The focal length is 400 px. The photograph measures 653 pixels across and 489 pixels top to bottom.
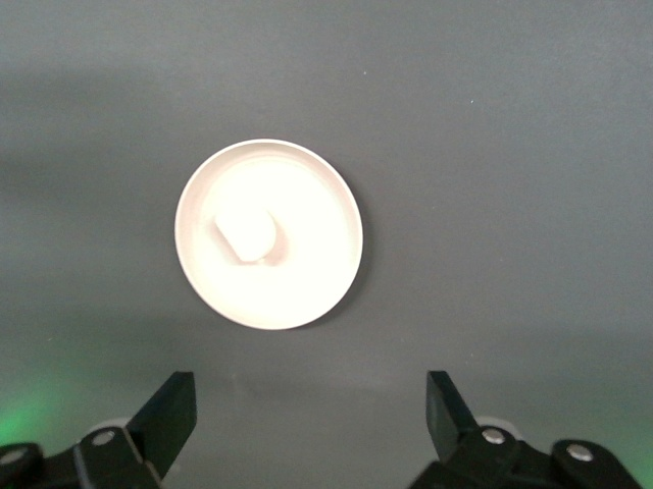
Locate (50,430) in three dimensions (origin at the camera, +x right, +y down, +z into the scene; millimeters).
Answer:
(-351, 233, 492)

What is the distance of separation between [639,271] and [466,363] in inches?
7.59

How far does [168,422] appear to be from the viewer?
0.129 metres

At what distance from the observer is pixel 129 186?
1.410 ft

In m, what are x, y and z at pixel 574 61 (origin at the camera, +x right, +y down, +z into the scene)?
(0.229, -0.173, 0.365)

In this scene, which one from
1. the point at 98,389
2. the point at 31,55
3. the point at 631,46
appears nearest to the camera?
the point at 631,46

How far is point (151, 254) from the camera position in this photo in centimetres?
43.9

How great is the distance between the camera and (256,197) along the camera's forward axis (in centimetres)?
41.1

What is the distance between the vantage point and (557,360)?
16.24 inches

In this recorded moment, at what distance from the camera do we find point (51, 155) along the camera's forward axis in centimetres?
43.4

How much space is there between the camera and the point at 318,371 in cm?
44.3

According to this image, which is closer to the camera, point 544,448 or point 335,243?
point 335,243

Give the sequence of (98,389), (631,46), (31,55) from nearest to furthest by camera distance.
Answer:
(631,46) → (31,55) → (98,389)

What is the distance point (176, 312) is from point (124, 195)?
0.466 feet

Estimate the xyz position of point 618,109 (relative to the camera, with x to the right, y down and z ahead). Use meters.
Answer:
(0.272, -0.129, 0.368)

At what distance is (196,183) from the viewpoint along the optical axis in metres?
0.399

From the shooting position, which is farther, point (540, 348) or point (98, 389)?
point (98, 389)

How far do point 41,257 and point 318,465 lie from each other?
405 mm

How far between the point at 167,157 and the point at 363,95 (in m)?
0.216

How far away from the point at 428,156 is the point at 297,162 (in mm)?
130

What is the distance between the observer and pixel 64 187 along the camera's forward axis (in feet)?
1.438

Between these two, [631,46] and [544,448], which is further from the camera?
[544,448]

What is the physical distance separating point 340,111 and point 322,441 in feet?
1.206
